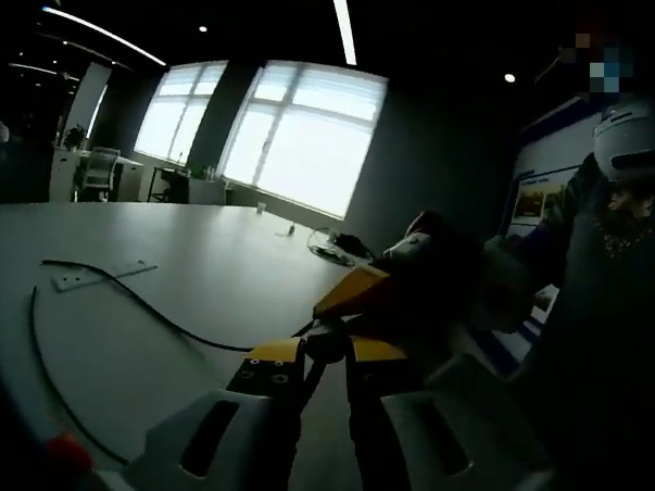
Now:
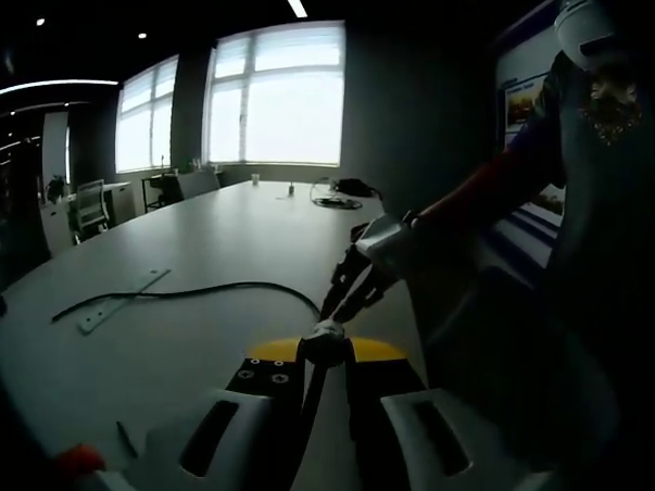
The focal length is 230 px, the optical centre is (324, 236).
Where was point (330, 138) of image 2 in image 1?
[342, 190]
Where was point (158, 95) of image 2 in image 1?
[197, 92]
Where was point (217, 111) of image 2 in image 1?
[245, 129]
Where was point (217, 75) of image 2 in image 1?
[257, 95]
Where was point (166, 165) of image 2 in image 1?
[182, 163]
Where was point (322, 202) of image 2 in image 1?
[317, 251]
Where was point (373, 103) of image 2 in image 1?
[392, 167]
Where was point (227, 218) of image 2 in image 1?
[224, 237]
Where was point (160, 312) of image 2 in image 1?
[134, 303]
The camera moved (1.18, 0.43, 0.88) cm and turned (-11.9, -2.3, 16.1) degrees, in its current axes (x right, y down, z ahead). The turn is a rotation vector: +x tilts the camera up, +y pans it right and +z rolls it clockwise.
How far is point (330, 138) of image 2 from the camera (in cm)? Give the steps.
In image 1: (342, 190)
Lens distortion: too large to triangulate
Depth ≈ 230.1 cm
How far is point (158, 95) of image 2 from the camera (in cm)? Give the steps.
In image 1: (197, 92)
Lens distortion: too large to triangulate
Depth ≈ 246.6 cm
